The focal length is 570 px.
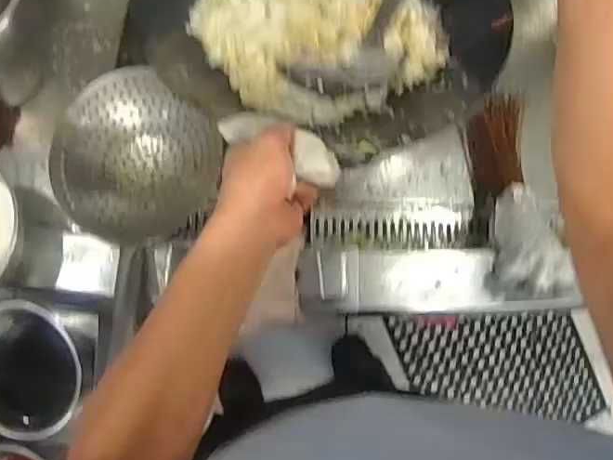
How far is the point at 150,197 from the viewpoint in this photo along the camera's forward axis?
74.6 centimetres

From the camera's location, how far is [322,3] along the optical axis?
0.645m

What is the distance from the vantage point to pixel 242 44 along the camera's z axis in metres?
0.628

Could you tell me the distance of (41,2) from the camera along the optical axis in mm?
776

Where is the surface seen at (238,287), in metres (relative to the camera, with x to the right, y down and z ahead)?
(-0.050, 0.042, 0.417)

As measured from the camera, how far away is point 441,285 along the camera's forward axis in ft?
2.314

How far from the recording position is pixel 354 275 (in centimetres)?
70.4

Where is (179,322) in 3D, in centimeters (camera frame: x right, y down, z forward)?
(-8.7, 6.6, 38.7)

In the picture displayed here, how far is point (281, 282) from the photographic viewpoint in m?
0.685

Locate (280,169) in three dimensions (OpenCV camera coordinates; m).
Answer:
(-0.020, -0.046, 0.433)

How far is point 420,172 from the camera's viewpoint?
2.664ft

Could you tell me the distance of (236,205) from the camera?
0.411 m
